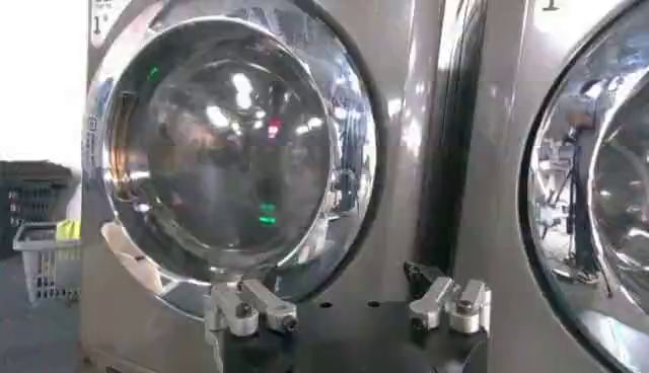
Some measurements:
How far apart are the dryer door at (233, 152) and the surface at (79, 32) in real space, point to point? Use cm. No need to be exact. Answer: 137 centimetres.
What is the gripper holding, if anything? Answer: Nothing visible
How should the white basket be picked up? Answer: Grip it by its rim
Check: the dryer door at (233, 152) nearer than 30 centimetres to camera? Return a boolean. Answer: False
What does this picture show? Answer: A black and silver gripper is in front of two large metallic machines with round, shiny glass doors, like those in a laundry, with baskets on the floor to the left.
